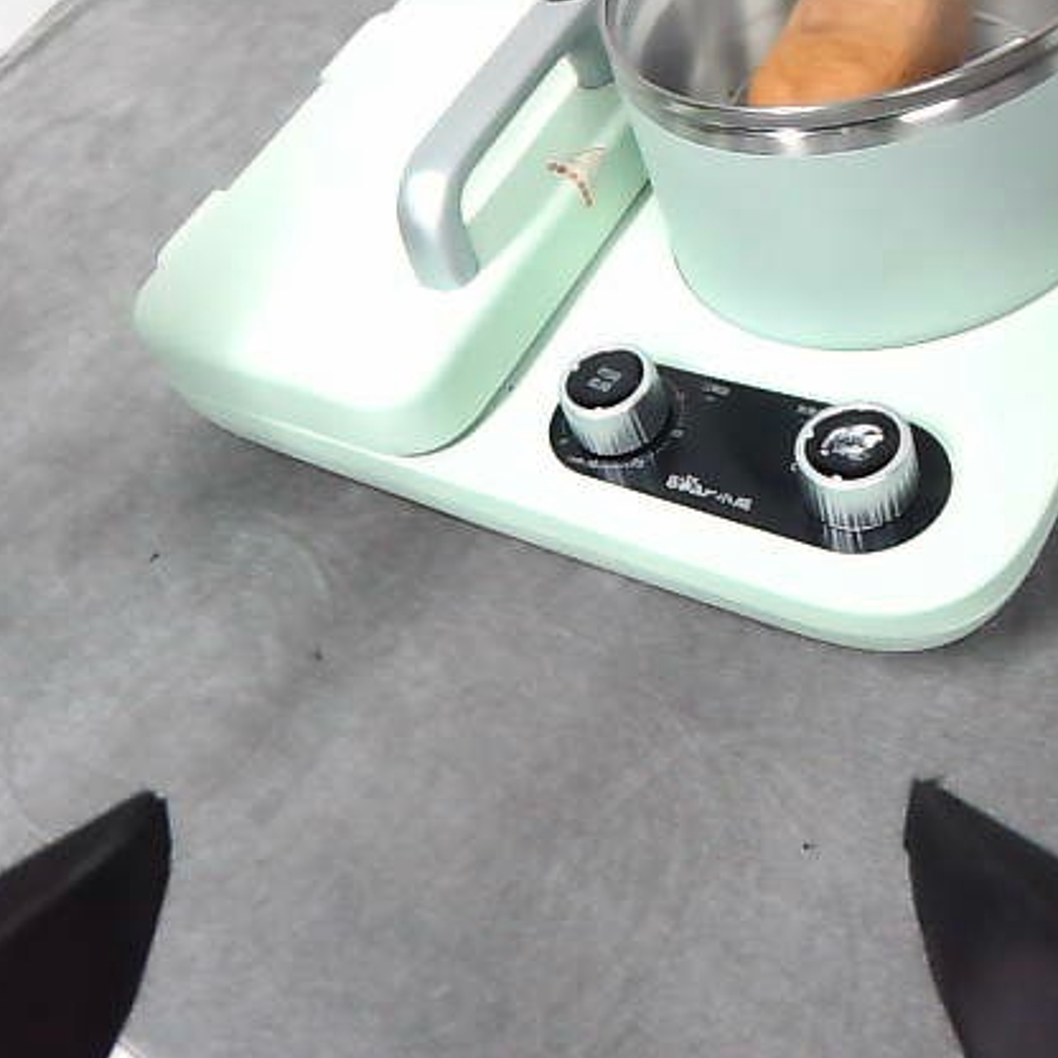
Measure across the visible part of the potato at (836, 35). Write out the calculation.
Actual size ≈ 6.5 cm
Endpoints: (763, 56), (967, 0)
Apparent size = √((967 - 763)² + (56 - 0)²) = 212 px
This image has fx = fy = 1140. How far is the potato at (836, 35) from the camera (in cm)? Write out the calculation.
Distance = focal length · actual size / apparent size = 1140 · 6.5 / 212 = 35.0 cm
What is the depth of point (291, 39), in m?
0.732
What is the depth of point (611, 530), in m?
0.367
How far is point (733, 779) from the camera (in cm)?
36.4
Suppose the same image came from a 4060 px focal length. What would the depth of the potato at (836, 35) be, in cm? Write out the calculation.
Distance = focal length · actual size / apparent size = 4060 · 6.5 / 212 = 124.5 cm
